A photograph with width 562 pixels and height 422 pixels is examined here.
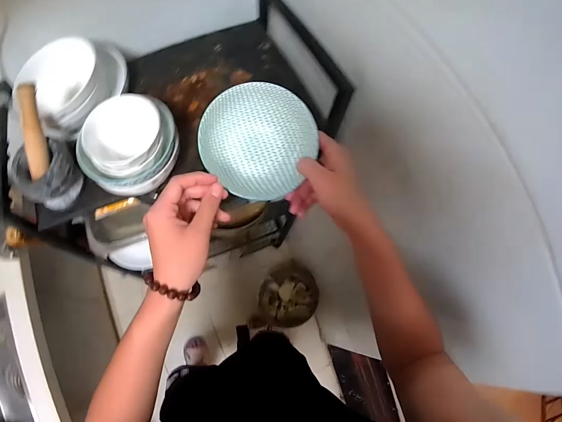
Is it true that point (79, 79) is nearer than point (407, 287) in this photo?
No

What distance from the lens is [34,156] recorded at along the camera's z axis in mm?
381

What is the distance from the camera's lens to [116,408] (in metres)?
0.303

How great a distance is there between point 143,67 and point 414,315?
0.650 metres

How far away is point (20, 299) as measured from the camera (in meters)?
0.693

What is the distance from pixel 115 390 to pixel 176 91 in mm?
509

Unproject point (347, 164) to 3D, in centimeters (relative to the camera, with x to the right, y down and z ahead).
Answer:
(8.5, -5.6, 40.3)

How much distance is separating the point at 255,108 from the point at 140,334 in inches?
11.96

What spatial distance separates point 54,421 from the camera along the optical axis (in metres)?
0.604

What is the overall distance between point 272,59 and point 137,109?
0.316 metres

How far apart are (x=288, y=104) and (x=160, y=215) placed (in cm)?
21.2

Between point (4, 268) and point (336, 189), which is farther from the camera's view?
point (4, 268)

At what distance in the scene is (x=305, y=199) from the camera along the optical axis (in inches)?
17.01

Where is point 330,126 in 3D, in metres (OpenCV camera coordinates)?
(0.089, -0.145, 0.553)

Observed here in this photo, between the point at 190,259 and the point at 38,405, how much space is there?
810mm

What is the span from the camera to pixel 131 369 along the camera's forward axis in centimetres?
31.5

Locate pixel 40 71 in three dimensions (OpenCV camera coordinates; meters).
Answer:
(-0.452, -0.269, 0.458)

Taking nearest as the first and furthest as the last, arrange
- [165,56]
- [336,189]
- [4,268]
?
[336,189], [165,56], [4,268]

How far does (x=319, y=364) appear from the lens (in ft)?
4.897

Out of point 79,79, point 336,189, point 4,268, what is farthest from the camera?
point 4,268

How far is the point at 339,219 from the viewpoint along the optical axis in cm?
39.4

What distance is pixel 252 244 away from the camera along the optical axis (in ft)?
4.809
